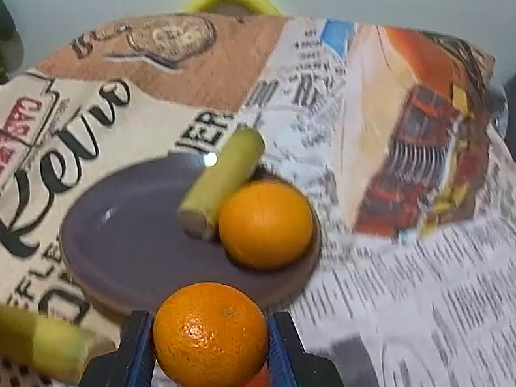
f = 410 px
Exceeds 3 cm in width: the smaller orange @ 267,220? Yes
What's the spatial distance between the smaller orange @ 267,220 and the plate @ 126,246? 11.1 cm
